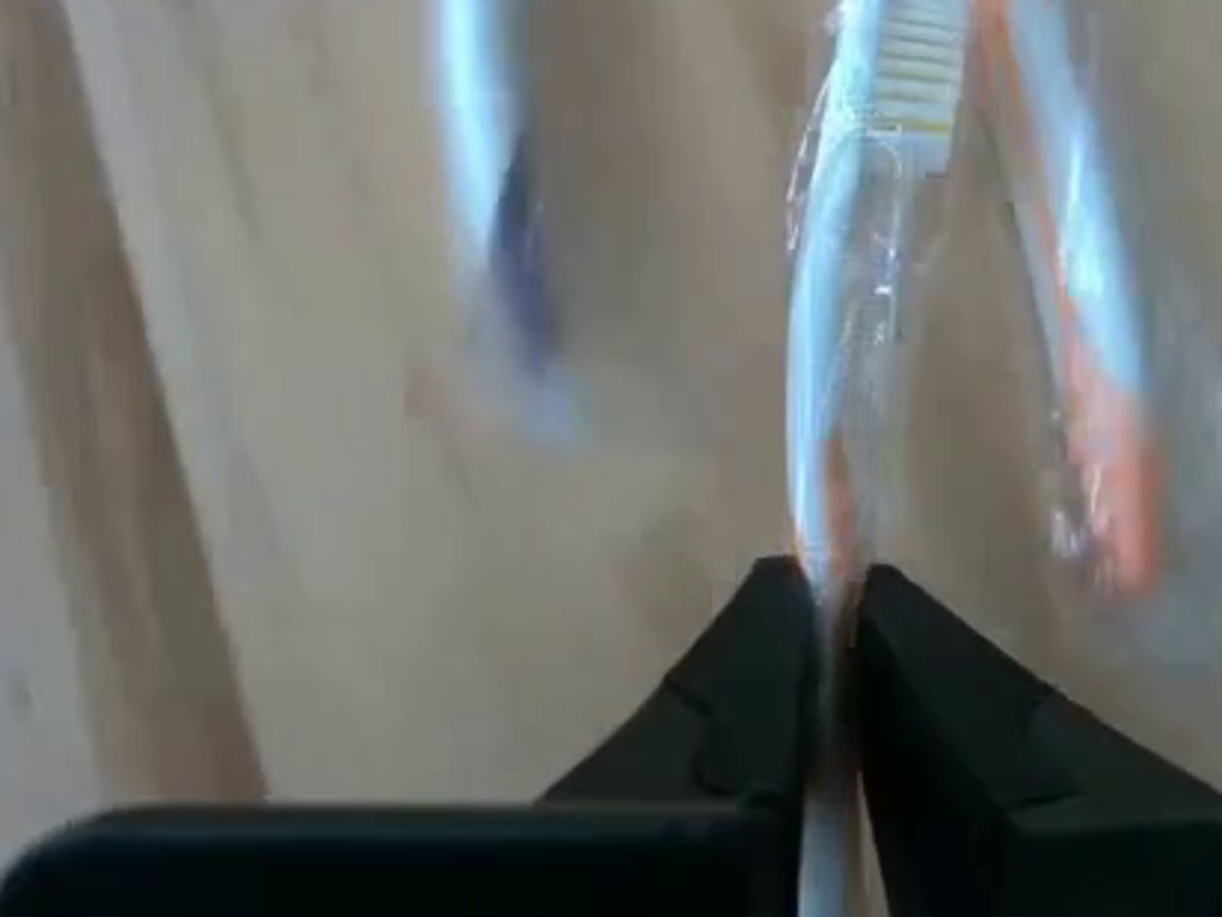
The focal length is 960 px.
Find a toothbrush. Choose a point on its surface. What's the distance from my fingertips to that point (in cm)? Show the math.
Where the fingertips would meet: pixel (832, 628), depth ≈ 11.0 cm
Toothbrush: pixel (1042, 114), depth ≈ 13.6 cm
Ahead = object depth - fingertip depth = 13.6 - 11.0 = 2.6 cm
Right of the fingertips ≈ 3.3 cm
Down from the fingertips ≈ -6.8 cm
Total distance = √(ahead² + right² + down²) = √(2.6² + 3.3² + (-6.8)²) = 8.0 cm
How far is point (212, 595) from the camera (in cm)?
11.5
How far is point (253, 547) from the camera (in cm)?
11.7
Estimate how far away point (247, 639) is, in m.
0.113
